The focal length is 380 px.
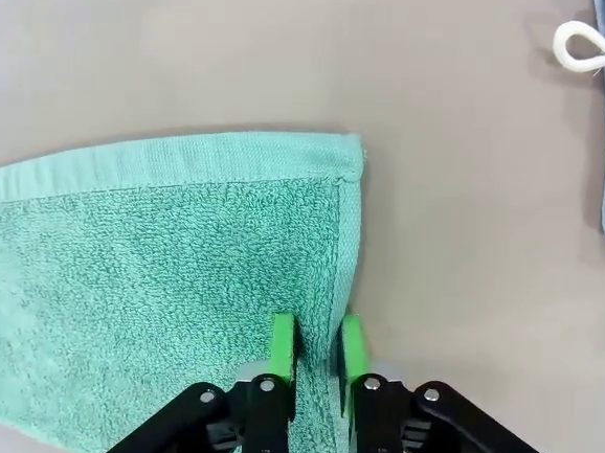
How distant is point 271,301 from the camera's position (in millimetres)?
142

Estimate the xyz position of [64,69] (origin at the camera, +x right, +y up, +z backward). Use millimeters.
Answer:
(-114, 75, -144)

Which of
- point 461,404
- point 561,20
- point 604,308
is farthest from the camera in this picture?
point 604,308

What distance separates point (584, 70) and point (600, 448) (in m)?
0.242

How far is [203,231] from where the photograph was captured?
140mm

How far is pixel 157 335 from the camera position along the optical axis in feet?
0.491

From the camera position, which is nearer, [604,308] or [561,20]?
[561,20]

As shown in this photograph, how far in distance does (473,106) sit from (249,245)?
0.338ft

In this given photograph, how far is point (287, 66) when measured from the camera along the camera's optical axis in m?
0.138

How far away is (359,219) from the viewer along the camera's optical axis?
13.8 centimetres

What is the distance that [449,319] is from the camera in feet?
0.508

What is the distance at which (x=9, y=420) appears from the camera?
0.169 metres

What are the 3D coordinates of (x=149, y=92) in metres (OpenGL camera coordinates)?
(-0.065, 0.057, -0.144)

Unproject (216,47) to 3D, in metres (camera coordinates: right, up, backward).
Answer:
(-0.035, 0.072, -0.138)

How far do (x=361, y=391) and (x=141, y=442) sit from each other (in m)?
0.060

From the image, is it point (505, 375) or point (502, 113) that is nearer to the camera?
point (502, 113)

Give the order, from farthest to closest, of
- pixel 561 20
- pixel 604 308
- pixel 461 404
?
pixel 604 308 → pixel 561 20 → pixel 461 404

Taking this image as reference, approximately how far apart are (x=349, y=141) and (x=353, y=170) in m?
0.011

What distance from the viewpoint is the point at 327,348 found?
141mm

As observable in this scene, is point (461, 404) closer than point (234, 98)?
Yes

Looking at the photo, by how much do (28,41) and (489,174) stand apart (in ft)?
0.756

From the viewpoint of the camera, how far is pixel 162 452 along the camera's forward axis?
3.03 inches

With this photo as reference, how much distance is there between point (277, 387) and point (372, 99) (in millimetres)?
107
